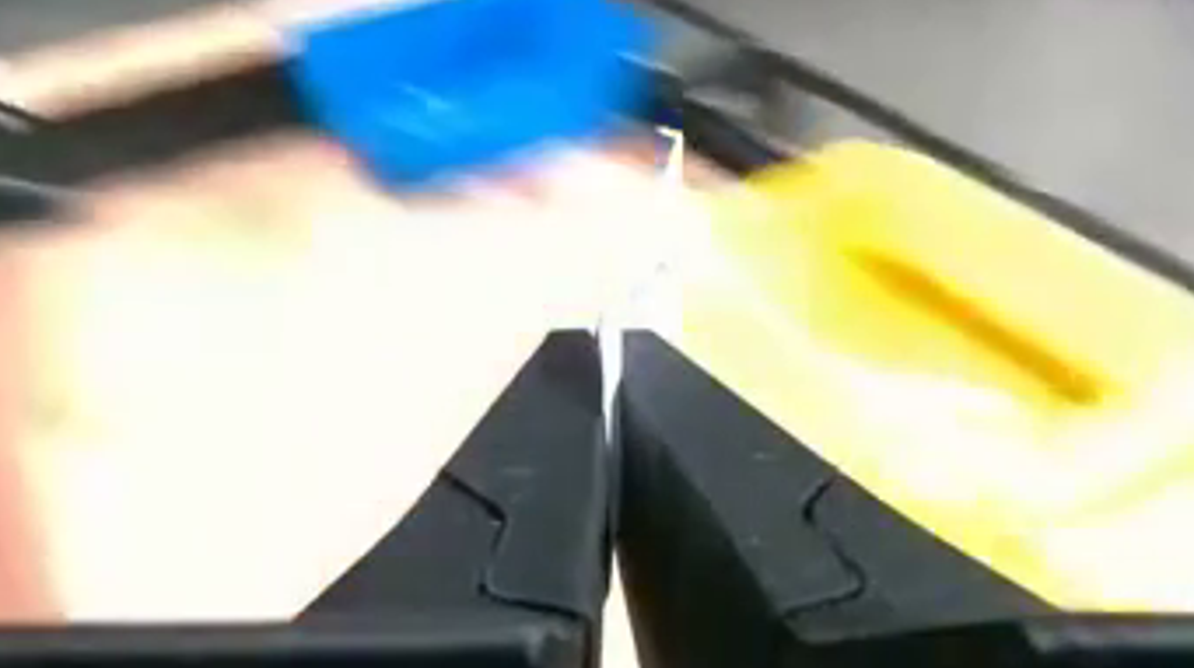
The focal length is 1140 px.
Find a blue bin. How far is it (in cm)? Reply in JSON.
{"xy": [530, 96], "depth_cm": 54.1}
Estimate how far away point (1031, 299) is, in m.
0.393
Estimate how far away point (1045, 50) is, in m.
2.447
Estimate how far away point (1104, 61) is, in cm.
237.6
